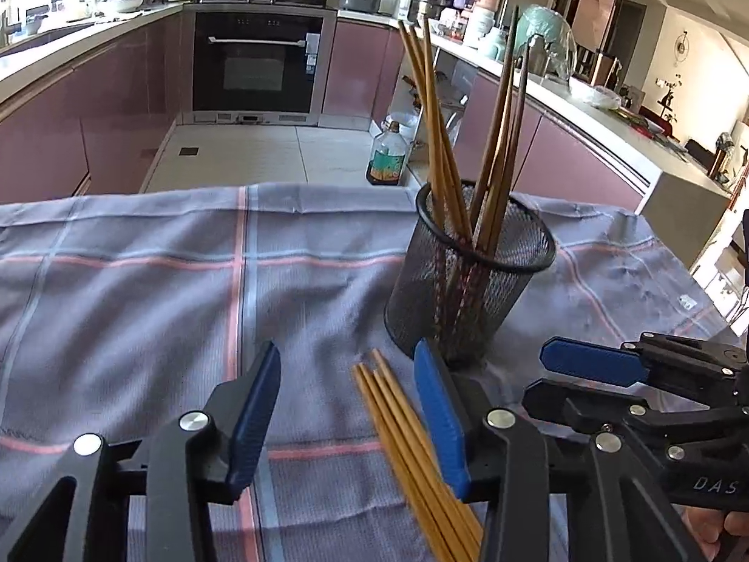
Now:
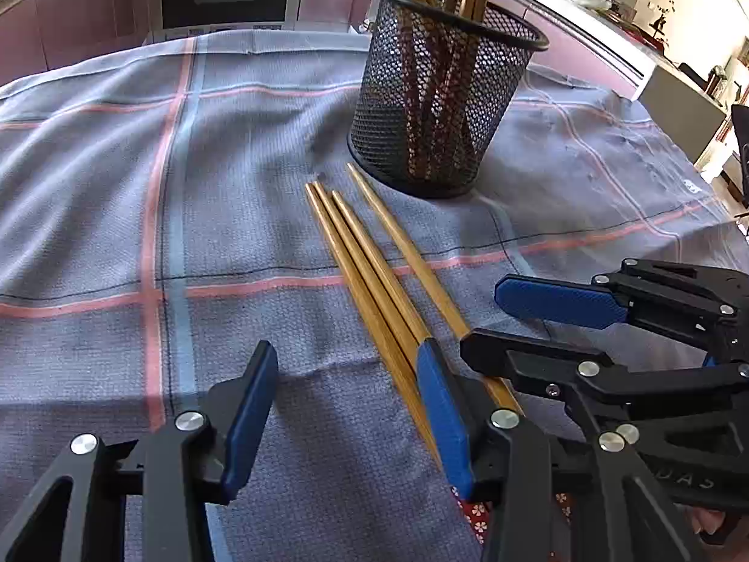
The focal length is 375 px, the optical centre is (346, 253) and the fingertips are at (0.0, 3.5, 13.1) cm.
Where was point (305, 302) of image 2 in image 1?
[354, 463]
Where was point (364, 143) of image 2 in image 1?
[398, 327]
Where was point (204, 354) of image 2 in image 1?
[283, 500]
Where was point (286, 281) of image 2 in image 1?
[341, 448]
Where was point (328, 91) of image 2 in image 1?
[366, 262]
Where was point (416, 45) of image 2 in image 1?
[446, 255]
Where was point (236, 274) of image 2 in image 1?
[304, 442]
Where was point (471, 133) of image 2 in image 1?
[486, 315]
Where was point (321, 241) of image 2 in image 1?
[365, 414]
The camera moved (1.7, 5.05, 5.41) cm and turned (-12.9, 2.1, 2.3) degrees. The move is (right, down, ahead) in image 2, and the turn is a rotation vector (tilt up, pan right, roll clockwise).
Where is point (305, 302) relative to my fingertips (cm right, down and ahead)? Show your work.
In image 1: (354, 463)
Lens distortion: too large to triangulate
Depth by eye ≈ 14.1 cm
Right of the camera = (x - centre x) * depth / focal length = (305 - 346) * 14.1 / 375 = -1.5 cm
Down from the camera = (y - centre y) * depth / focal length = (302 - 253) * 14.1 / 375 = 1.8 cm
Offset = (right, down, depth) - fingertips = (-1.5, 1.8, 14.1) - (0.0, 3.5, 13.1) = (-1.5, -1.7, 1.0) cm
If I closed now, would that point be between the fingertips? maybe
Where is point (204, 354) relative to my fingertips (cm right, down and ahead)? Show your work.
In image 1: (283, 500)
Lens distortion: large, but it has little effect on this depth
With the camera's turn undone = (283, 500) rotated by (12.9, -2.1, -2.3) degrees = (284, 396)
Disparity in x = 284 - 204 = 80 px
Pixels from centre = 284 - 346 = -62 px
Depth = (focal length * move right - pixels from centre * move ahead) / disparity = (375 * 1.7 - (-62) * 5.41) / 80 = (637.5 - (-335.42)) / 80 = 972.92 / 80 = 12.2 cm
Right of the camera ≈ -5.0 cm
Down from the camera ≈ 3.6 cm
Offset = (right, down, depth) - fingertips = (-5.0, 3.6, 12.2) - (0.0, 3.5, 13.1) = (-5.0, 0.1, -0.9) cm
If I closed now, would that point be between the fingertips? maybe
